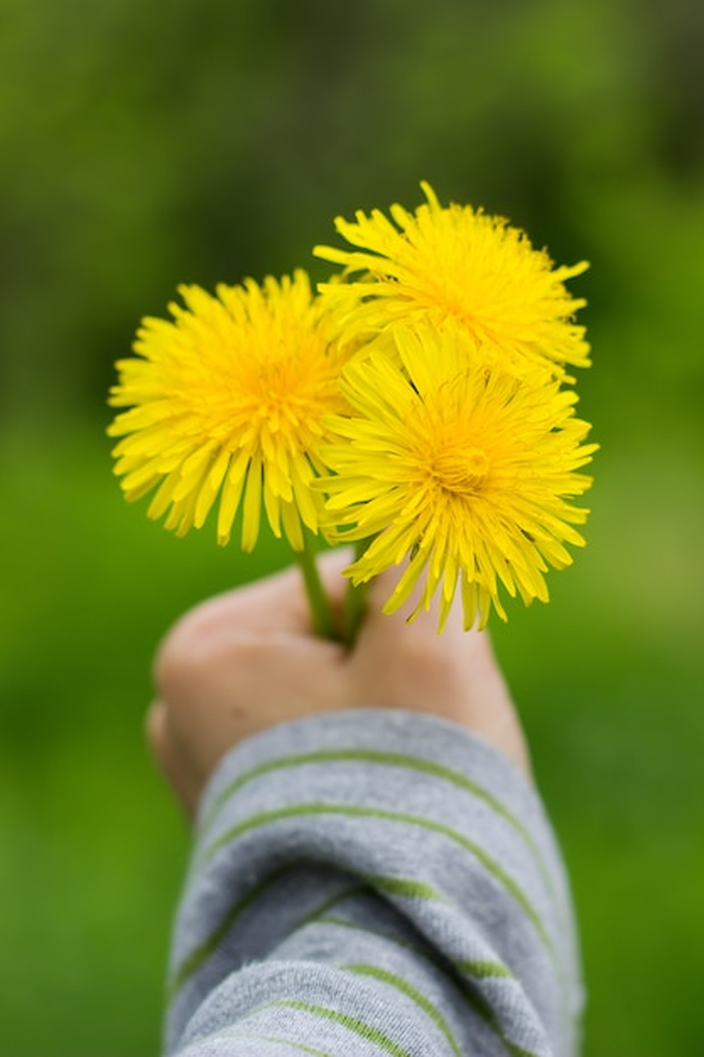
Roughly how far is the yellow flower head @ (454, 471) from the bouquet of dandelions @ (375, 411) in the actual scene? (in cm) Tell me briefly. About 1.5 centimetres, straight-line.
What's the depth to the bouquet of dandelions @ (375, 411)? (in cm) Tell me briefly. The bouquet of dandelions @ (375, 411) sits about 26.5 centimetres away.
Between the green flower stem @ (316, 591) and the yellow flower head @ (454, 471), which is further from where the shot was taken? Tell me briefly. The green flower stem is deeper.
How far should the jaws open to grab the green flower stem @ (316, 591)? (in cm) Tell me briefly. roughly 0.3 centimetres
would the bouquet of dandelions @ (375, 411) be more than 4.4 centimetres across yes
